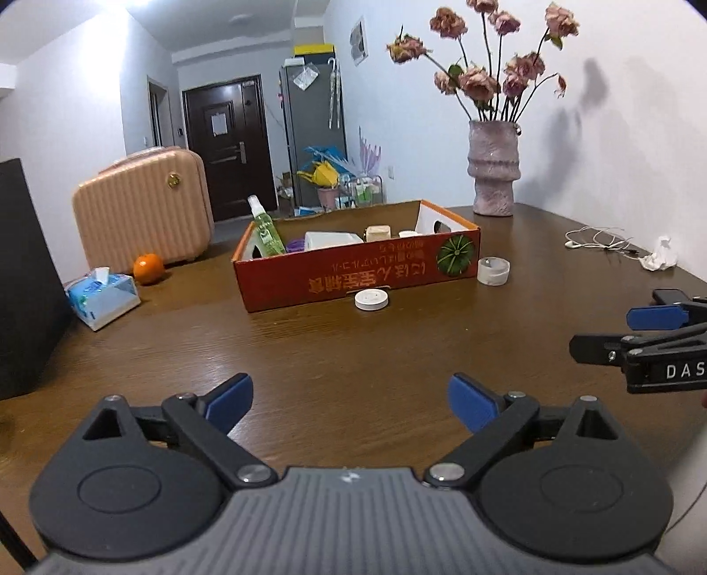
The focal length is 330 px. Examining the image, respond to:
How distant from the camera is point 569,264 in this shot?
0.446 metres

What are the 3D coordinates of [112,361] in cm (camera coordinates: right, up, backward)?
(-29.1, -7.9, -31.9)

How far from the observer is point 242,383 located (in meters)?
0.125

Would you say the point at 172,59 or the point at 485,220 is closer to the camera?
the point at 485,220

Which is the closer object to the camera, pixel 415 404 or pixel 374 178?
pixel 415 404

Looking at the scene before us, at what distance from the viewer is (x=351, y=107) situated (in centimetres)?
244.8

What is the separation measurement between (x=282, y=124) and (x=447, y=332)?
4564 millimetres

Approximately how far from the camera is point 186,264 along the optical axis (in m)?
0.609

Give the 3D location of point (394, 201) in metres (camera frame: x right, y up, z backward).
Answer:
(0.264, 0.587, -1.984)

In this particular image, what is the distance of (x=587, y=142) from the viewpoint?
0.565 metres

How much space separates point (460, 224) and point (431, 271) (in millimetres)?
96

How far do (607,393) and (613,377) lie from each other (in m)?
0.025

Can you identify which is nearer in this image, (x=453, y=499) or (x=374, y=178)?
(x=453, y=499)

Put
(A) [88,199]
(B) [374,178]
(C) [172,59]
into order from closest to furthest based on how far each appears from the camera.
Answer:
(A) [88,199], (B) [374,178], (C) [172,59]

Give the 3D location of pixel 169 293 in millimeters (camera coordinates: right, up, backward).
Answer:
(-300, 5, -487)

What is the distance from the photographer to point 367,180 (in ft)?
6.900

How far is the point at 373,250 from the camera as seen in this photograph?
388 mm

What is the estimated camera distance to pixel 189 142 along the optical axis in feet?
12.565

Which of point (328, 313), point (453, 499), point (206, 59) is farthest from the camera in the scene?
point (206, 59)

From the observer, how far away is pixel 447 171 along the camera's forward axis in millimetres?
1307

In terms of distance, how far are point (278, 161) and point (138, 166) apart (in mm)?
4167

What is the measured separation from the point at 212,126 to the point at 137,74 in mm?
1774

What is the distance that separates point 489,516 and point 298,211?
10.212ft
